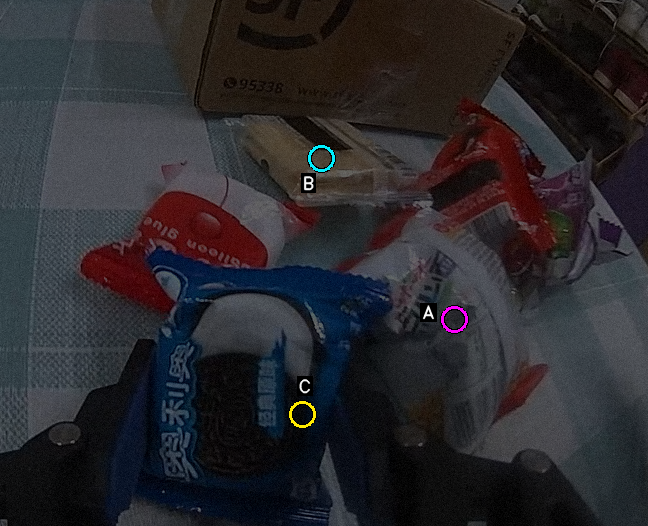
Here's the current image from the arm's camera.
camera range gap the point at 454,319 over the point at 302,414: 4.4 cm
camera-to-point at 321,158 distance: 18.5 cm
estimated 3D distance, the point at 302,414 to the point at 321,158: 12.3 cm
